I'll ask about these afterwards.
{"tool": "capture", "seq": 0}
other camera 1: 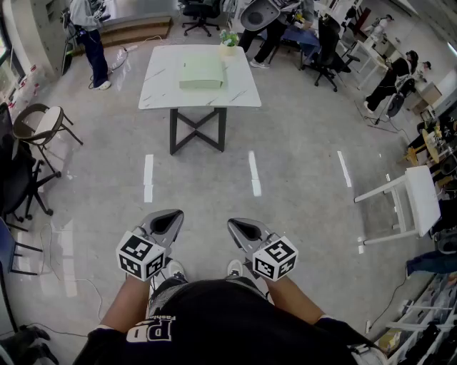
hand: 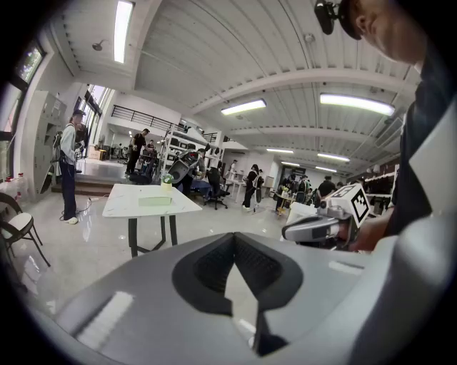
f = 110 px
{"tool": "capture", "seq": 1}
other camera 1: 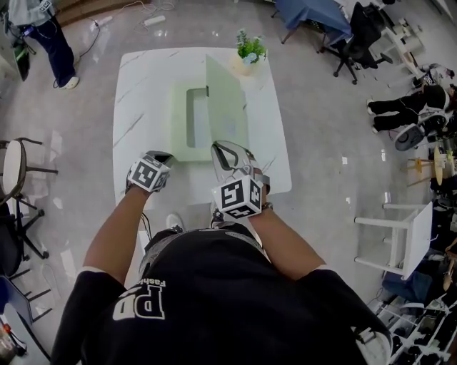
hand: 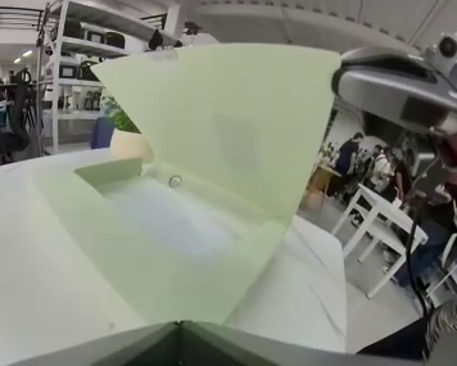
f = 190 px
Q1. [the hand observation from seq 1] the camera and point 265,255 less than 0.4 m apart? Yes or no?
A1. Yes

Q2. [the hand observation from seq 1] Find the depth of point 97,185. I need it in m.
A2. About 0.30 m

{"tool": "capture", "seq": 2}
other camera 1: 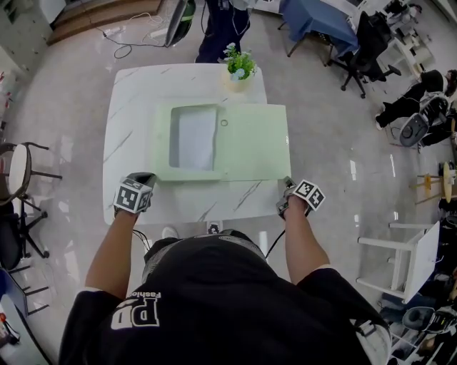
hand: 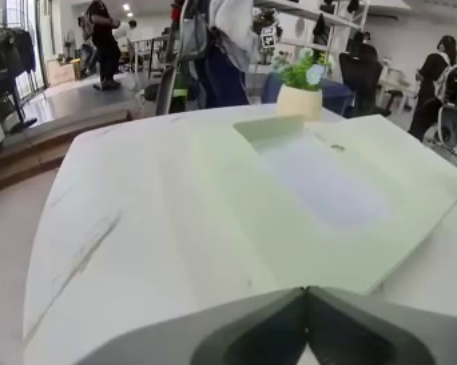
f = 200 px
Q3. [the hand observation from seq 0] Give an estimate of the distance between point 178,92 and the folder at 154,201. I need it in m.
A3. About 3.12 m

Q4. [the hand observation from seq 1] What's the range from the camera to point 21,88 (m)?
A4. About 1.20 m

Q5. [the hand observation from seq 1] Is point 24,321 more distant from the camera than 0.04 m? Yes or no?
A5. Yes

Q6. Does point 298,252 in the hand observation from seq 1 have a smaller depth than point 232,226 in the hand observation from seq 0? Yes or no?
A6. Yes

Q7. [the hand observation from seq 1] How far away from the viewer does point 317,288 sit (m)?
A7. About 0.27 m

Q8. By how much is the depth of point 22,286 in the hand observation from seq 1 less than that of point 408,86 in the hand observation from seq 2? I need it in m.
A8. 1.98 m

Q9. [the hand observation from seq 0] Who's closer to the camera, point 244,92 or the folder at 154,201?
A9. The folder at 154,201

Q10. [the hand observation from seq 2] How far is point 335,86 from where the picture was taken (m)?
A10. About 1.69 m

